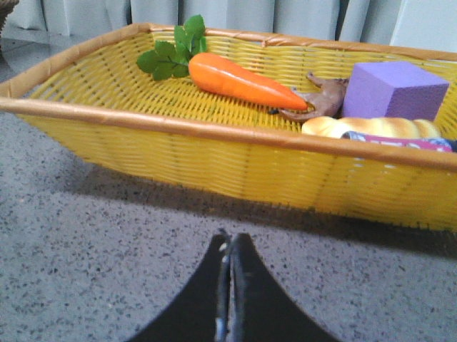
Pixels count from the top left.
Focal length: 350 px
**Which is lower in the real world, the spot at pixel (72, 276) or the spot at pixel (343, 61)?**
It's the spot at pixel (72, 276).

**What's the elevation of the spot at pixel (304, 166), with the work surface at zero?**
It's 5.3cm up.

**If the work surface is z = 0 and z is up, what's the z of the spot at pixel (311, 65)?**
It's 4.2cm up.

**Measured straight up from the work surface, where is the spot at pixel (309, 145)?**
It's 7.0cm up.

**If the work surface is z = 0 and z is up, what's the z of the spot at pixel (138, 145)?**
It's 4.9cm up.

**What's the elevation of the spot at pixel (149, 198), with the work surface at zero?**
Its height is 0.0cm.

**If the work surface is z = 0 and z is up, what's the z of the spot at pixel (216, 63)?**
Its height is 4.4cm.

